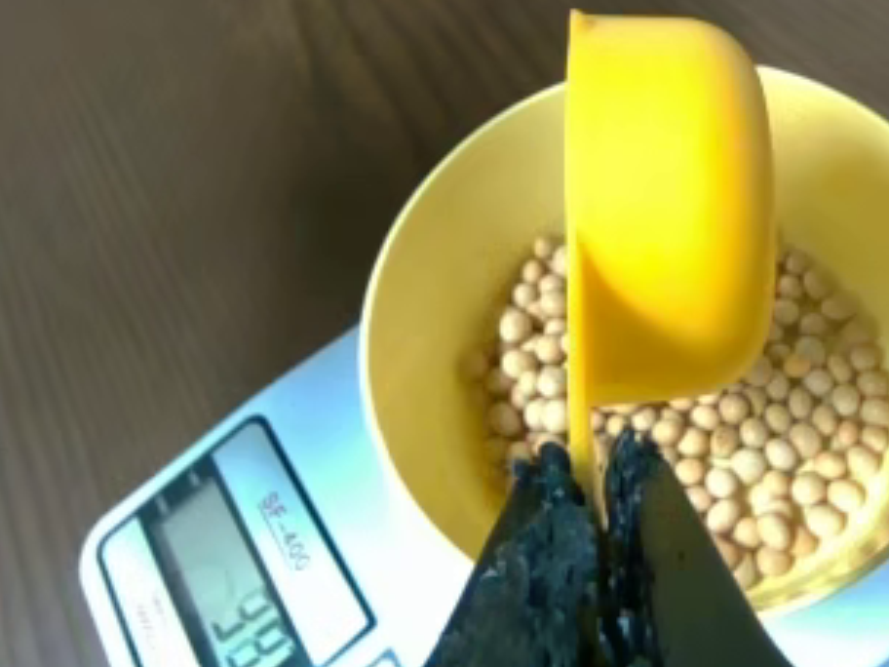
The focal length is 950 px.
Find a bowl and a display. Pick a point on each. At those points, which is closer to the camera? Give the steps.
Bowl: pixel (872, 212), depth ≈ 19.7 cm
Display: pixel (229, 601), depth ≈ 22.8 cm
Depths: 19.7 < 22.8
Closer to the camera: bowl
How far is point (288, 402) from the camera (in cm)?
25.3
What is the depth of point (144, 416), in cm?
28.4
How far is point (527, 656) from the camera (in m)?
0.066
